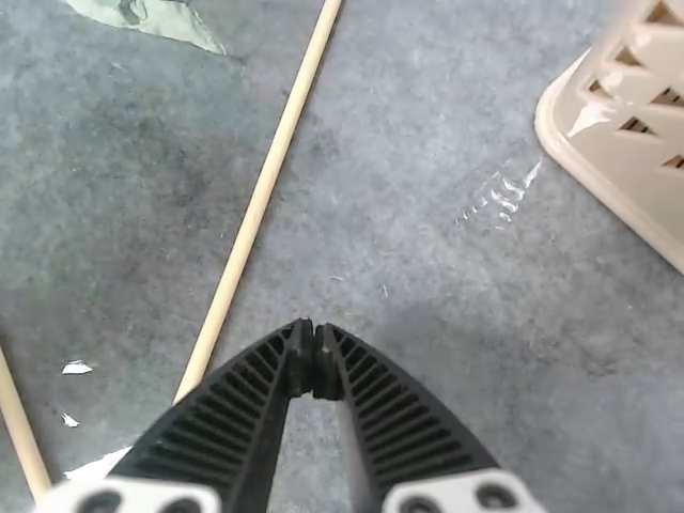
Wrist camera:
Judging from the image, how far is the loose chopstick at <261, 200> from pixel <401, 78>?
69 mm.
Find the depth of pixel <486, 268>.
167 mm.
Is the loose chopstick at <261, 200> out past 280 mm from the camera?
No.
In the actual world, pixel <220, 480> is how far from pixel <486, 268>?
116 mm.
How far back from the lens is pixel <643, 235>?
164 mm.
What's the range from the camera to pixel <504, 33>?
183 mm.
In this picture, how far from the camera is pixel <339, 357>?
113 mm.
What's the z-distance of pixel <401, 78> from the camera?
180 mm.
